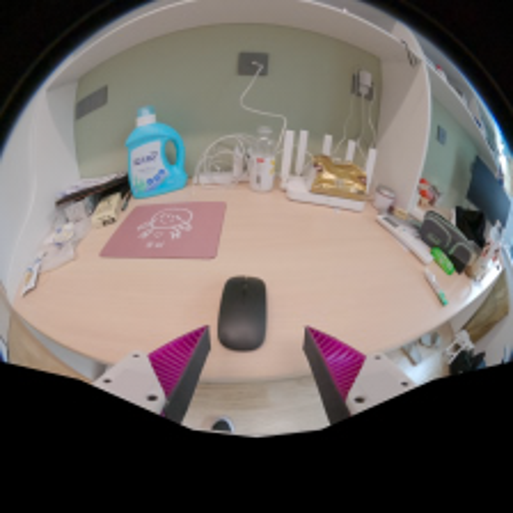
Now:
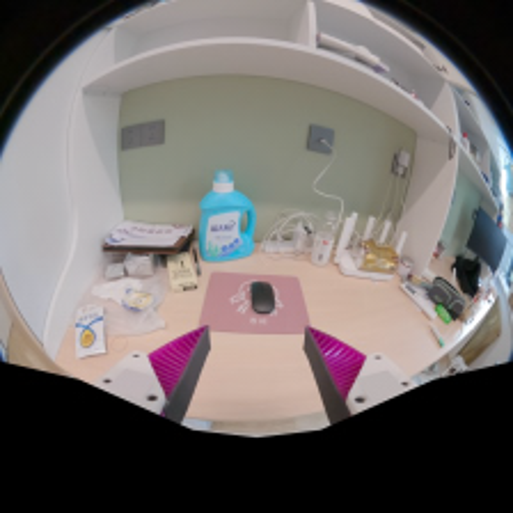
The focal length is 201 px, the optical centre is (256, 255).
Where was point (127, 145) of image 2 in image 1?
[80, 114]
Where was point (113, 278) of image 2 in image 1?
[58, 226]
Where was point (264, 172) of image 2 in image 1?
[194, 104]
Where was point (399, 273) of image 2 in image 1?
[376, 204]
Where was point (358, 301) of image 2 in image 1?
[304, 227]
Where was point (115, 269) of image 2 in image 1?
[61, 218]
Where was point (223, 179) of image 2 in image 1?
[145, 114]
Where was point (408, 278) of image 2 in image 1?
[389, 211]
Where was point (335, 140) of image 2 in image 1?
[270, 62]
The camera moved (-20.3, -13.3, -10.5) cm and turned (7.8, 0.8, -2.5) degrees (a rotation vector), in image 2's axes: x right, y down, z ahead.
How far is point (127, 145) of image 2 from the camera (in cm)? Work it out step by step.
In image 1: (80, 114)
Lens distortion: too large to triangulate
Depth by eye ≈ 49.8 cm
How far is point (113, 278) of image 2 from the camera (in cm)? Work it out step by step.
In image 1: (58, 226)
Lens distortion: too large to triangulate
Depth by eye ≈ 48.1 cm
